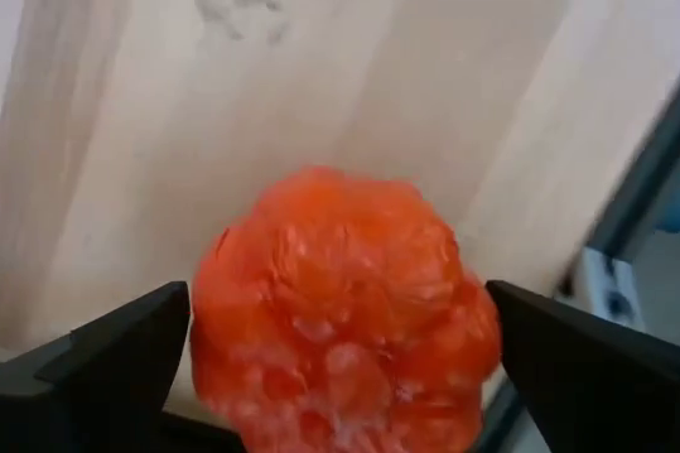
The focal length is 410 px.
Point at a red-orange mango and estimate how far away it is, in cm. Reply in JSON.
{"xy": [342, 308], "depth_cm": 8.5}
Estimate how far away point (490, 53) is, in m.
0.124
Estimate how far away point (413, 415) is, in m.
0.088
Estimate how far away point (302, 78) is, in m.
0.120
